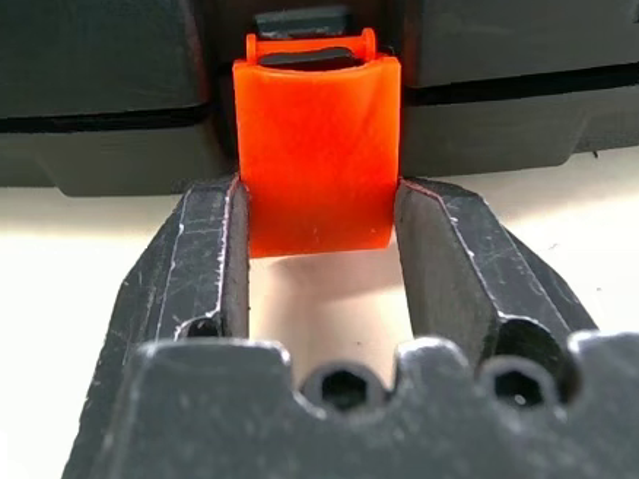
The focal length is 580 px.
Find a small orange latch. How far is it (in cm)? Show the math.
Position in the image: (317, 156)
Edges: (314, 38), (327, 253)
Size in pixels = sqrt((327 - 314)^2 + (253 - 38)^2) = 215 px
Physical size: about 3.9 cm
Distance = focal length * physical size / size in pixels = 580 * 3.9 / 215 = 10.5 cm
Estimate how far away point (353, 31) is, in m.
0.10
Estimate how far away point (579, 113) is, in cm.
11.3
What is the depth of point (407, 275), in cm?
9.6
